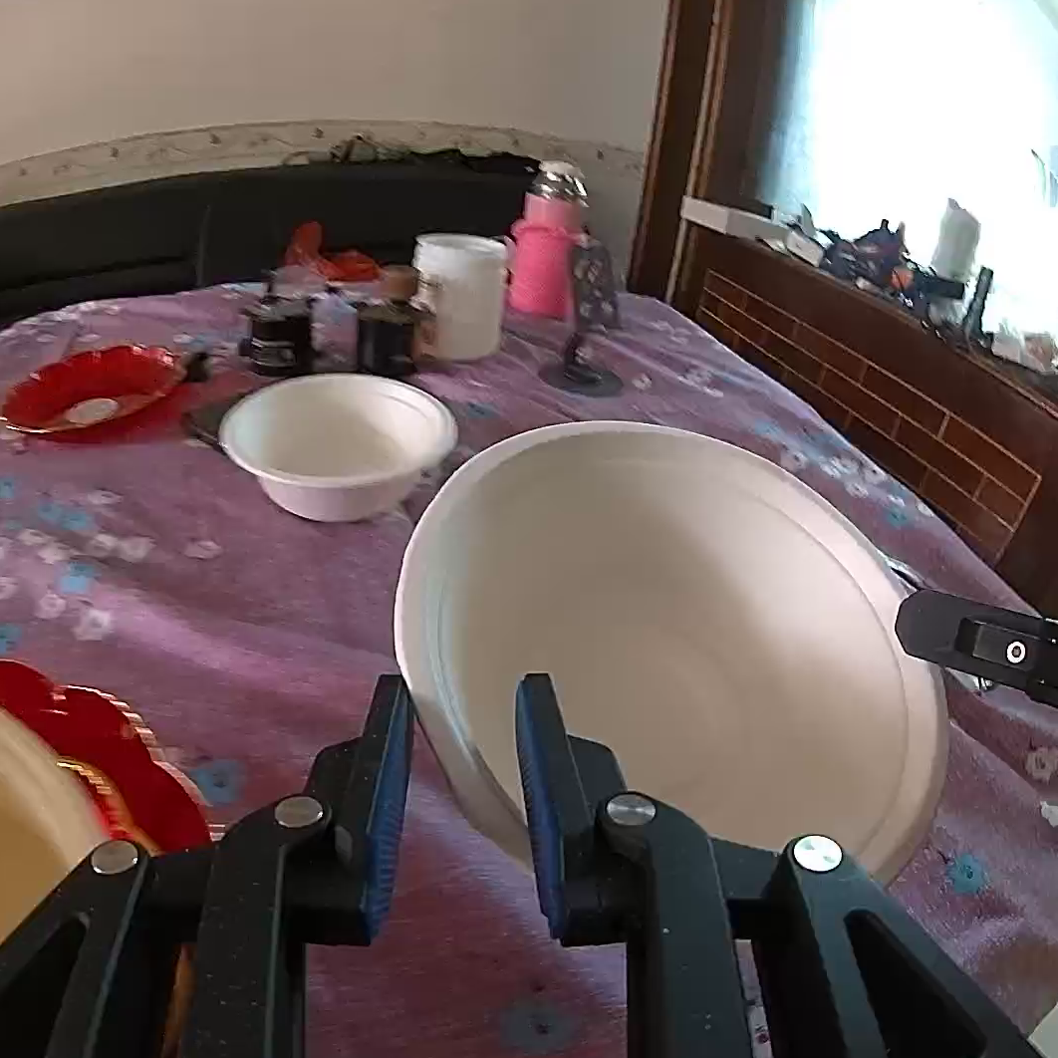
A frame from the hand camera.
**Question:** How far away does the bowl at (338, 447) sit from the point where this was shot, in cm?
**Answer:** 38.3

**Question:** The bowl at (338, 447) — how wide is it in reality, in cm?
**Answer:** 12.8

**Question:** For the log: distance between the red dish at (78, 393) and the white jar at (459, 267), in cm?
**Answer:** 35.5

